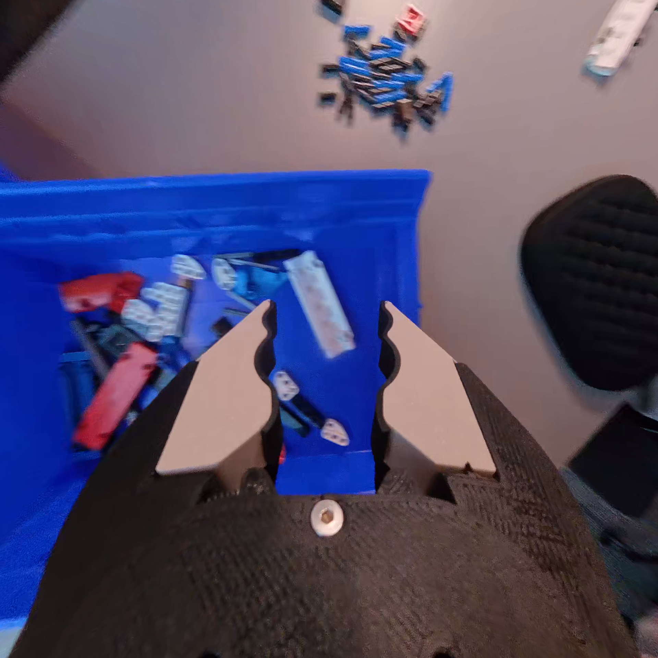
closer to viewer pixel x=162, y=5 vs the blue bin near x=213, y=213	blue bin near x=213, y=213
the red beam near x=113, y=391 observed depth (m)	0.22
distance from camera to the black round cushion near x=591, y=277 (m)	0.23
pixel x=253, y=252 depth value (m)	0.22
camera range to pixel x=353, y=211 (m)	0.17
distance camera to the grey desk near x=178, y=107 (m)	0.22
